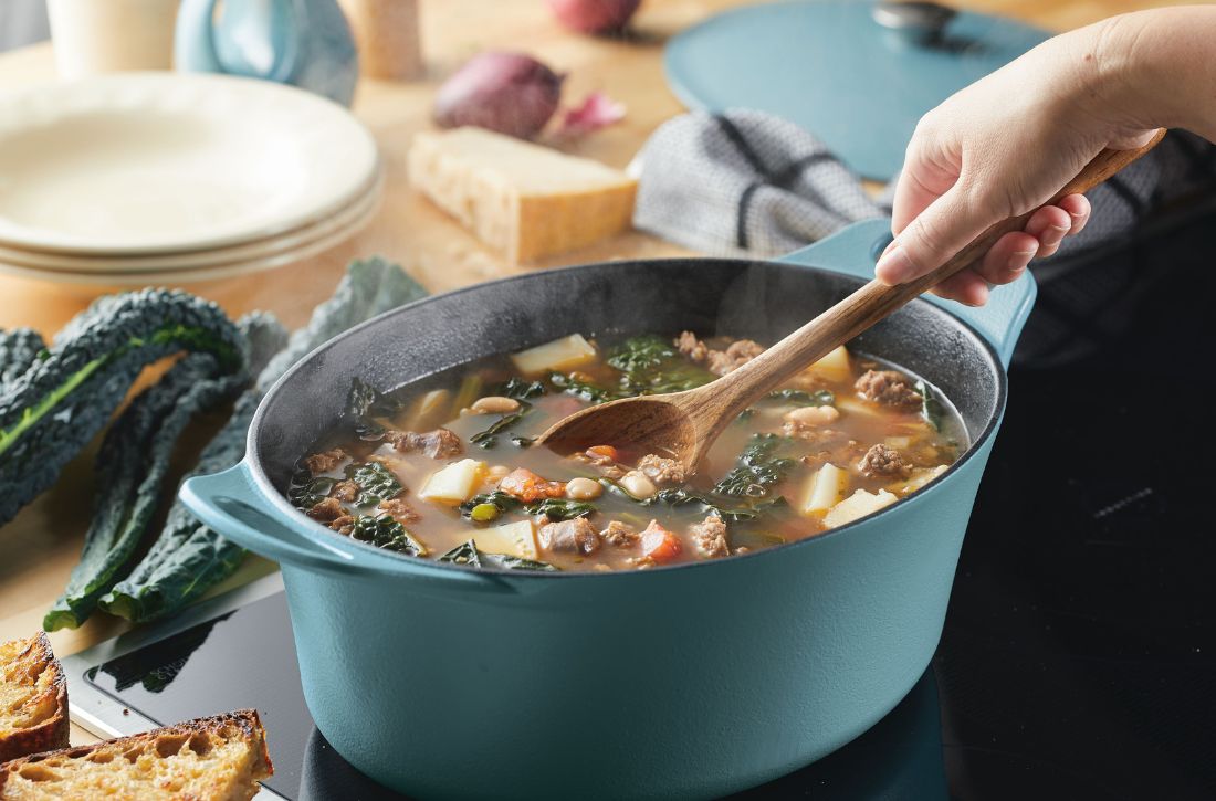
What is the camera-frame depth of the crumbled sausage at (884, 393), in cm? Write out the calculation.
Opposite edges: (855, 381), (924, 402)
Real span across the line of sight ~ 3.1 cm
Span in pixels = sqrt((924 - 855)**2 + (402 - 381)**2) = 72 px
Focal length ~ 2680 px
Depth = focal length * real span / span in pixels = 2680 * 3.1 / 72 = 115.4 cm
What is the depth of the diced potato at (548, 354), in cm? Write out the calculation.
Opposite edges: (518, 370), (593, 345)
Real span across the line of sight ~ 3.5 cm
Span in pixels = sqrt((593 - 518)**2 + (370 - 345)**2) = 79 px
Depth = focal length * real span / span in pixels = 2680 * 3.5 / 79 = 118.7 cm
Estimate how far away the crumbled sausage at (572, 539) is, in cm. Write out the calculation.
Opposite edges: (539, 544), (598, 533)
Real span across the line of sight ~ 2.4 cm
Span in pixels = sqrt((598 - 539)**2 + (544 - 533)**2) = 60 px
Depth = focal length * real span / span in pixels = 2680 * 2.4 / 60 = 107.2 cm
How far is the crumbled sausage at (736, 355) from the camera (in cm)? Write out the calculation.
Opposite edges: (709, 370), (762, 345)
Real span across the line of sight ~ 2.6 cm
Span in pixels = sqrt((762 - 709)**2 + (370 - 345)**2) = 59 px
Depth = focal length * real span / span in pixels = 2680 * 2.6 / 59 = 118.1 cm
